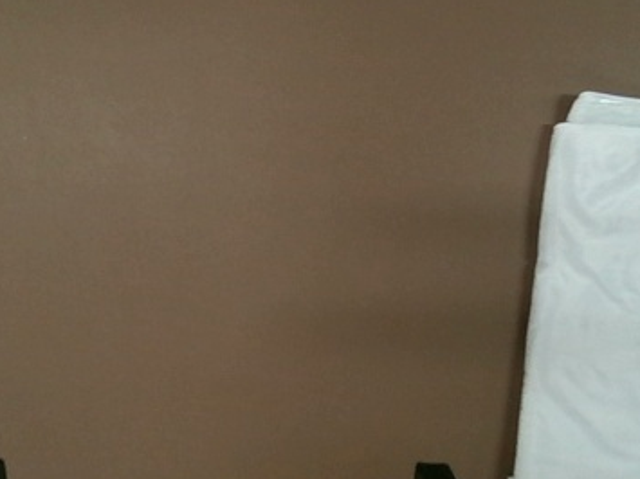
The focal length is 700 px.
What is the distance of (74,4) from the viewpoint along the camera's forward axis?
0.573 m

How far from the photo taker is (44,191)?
1.919 feet

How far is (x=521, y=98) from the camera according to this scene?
59.5 centimetres

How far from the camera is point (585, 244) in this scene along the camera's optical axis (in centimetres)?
60.0

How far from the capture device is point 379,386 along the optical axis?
24.06 inches

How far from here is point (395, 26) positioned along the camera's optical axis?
0.586m

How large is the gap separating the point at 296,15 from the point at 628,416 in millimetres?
439

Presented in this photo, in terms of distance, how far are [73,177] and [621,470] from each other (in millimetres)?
531

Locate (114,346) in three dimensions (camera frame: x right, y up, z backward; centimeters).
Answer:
(-18.1, -9.4, -59.9)

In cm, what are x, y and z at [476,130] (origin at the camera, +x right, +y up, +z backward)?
(12.9, 9.1, -59.6)

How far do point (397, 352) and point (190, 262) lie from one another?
0.194 meters

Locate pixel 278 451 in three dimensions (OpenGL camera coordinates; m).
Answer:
(-0.037, -0.186, -0.613)

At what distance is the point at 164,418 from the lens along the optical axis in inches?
23.85

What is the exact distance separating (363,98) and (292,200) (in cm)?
10.4

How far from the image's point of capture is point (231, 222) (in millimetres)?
594

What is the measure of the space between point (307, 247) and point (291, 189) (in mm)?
51

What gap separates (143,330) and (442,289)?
26.0cm

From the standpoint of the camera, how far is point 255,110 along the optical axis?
1.925 feet
